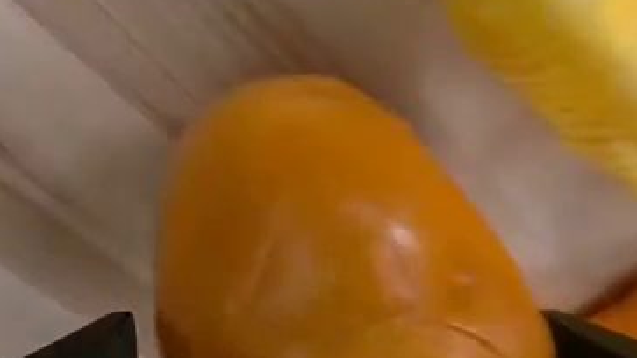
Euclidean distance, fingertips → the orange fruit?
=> Close to 1.2 inches.
